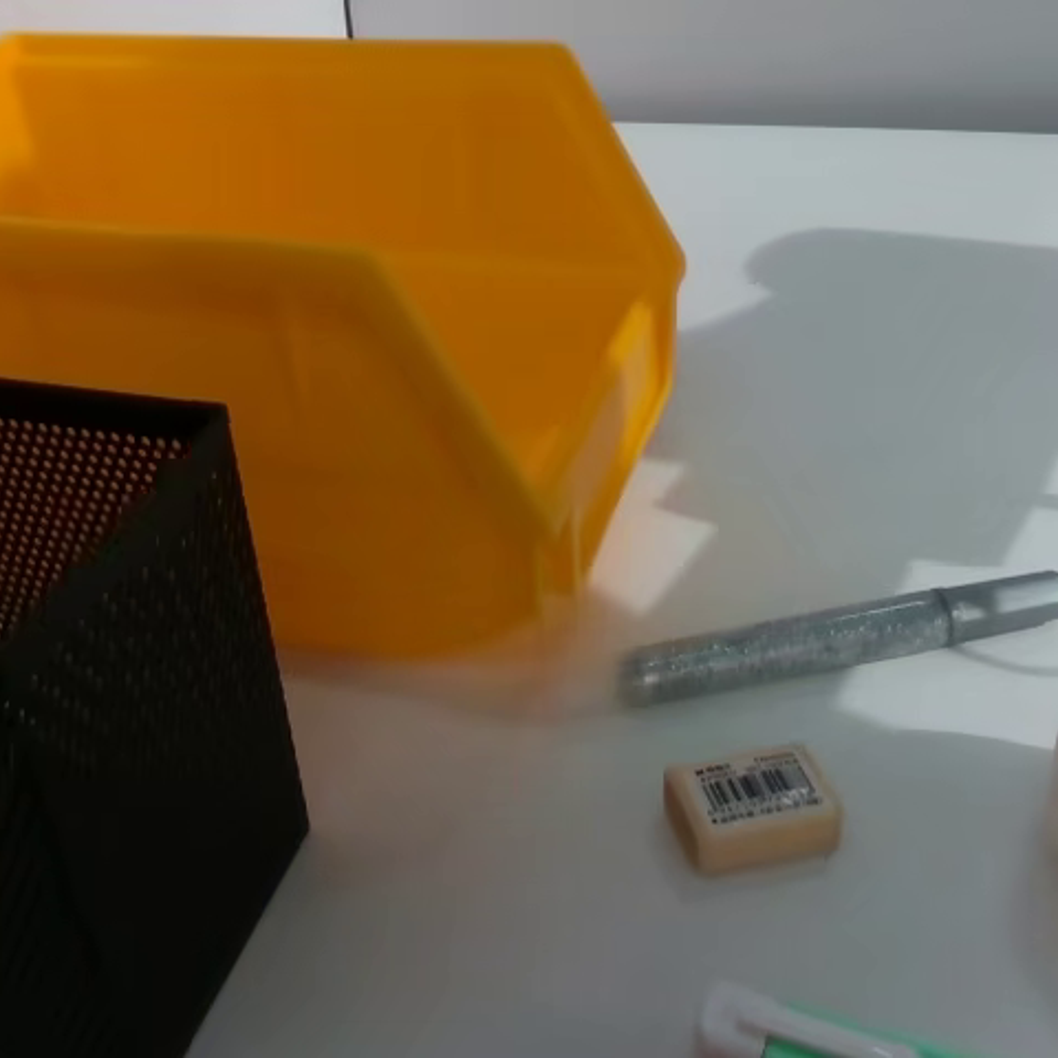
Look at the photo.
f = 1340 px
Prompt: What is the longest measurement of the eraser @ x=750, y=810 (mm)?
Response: 34 millimeters.

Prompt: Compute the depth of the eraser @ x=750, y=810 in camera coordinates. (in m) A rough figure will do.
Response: 0.28 meters.

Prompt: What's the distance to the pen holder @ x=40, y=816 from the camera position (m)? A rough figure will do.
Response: 0.21 meters.

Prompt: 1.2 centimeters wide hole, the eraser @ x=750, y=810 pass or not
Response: No.

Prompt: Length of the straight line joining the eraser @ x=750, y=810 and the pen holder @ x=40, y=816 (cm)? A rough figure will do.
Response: 15 centimeters.

